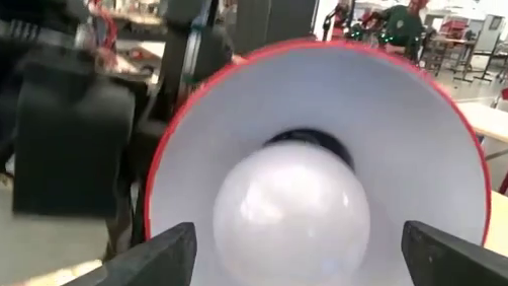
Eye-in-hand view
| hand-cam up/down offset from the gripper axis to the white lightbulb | Up by 1 mm |
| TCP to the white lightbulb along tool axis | 17 mm |
